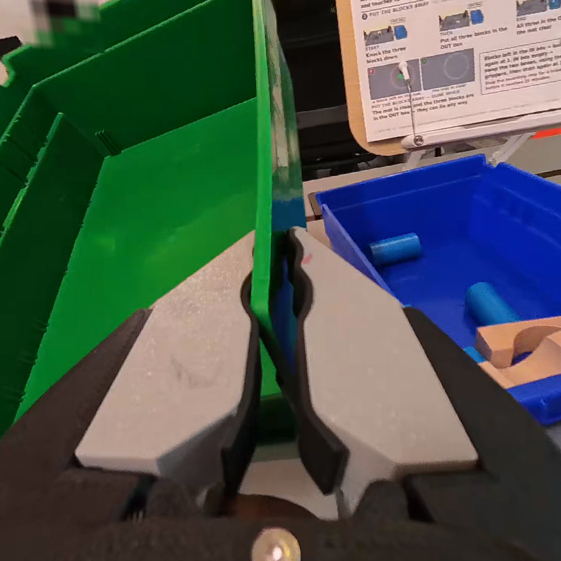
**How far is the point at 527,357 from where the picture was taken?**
Approx. 33.0 cm

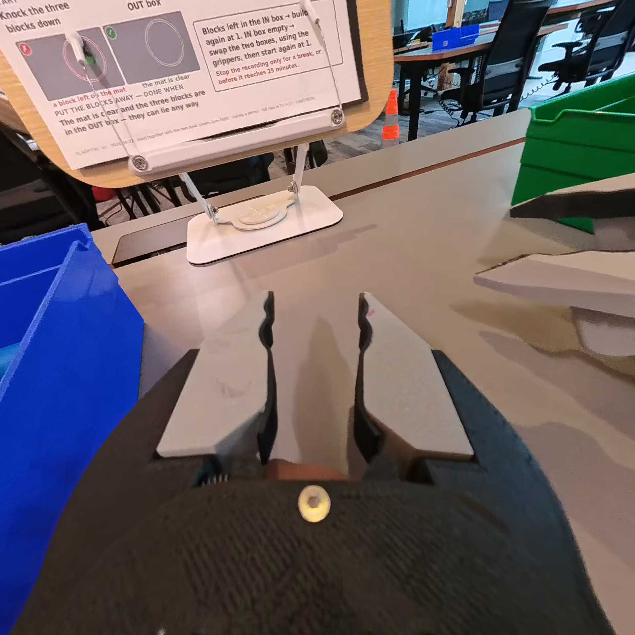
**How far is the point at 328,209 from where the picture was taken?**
Approx. 39.8 cm

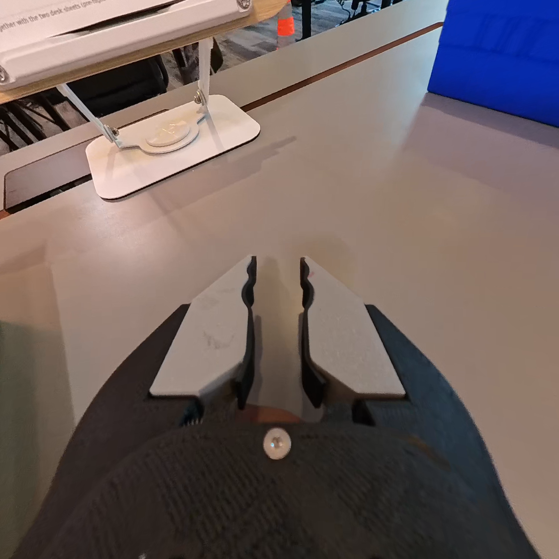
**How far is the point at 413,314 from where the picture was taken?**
Approx. 17.2 cm

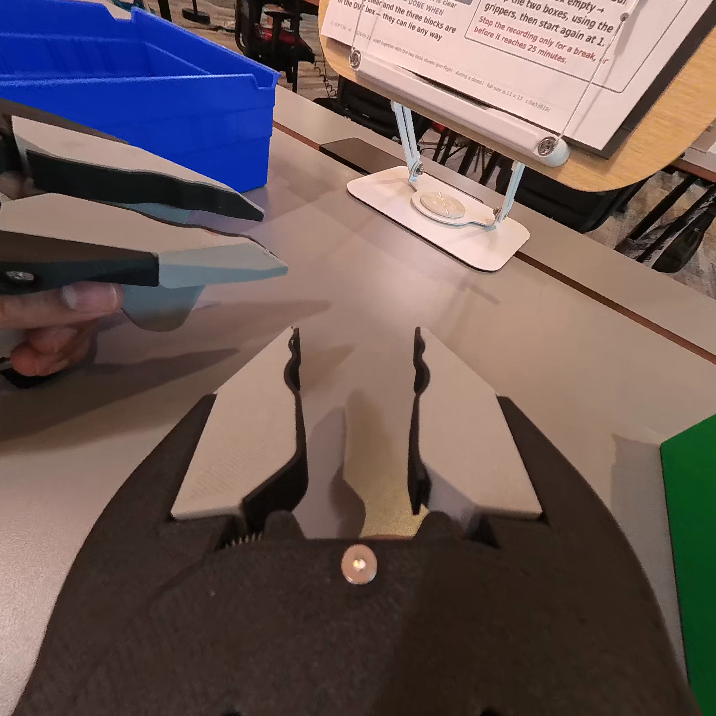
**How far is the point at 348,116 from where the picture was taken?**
Approx. 201.1 cm

